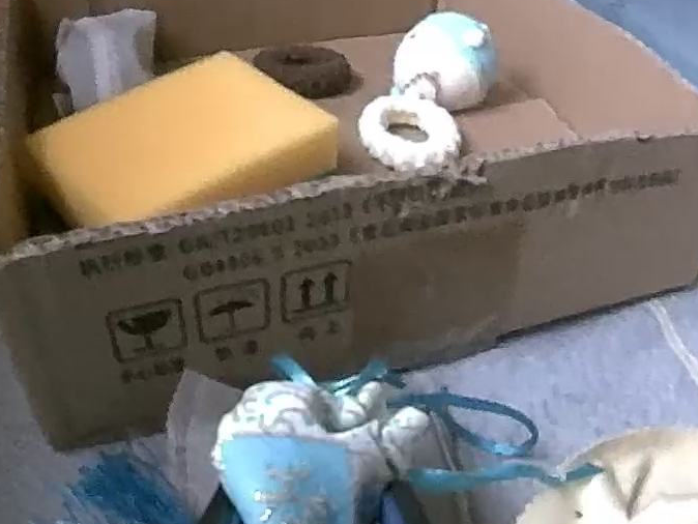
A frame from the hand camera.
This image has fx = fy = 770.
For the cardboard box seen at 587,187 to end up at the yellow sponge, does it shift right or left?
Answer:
left
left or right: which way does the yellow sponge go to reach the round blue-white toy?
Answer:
right
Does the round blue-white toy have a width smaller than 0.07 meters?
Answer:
yes
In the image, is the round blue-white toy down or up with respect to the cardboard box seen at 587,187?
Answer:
up
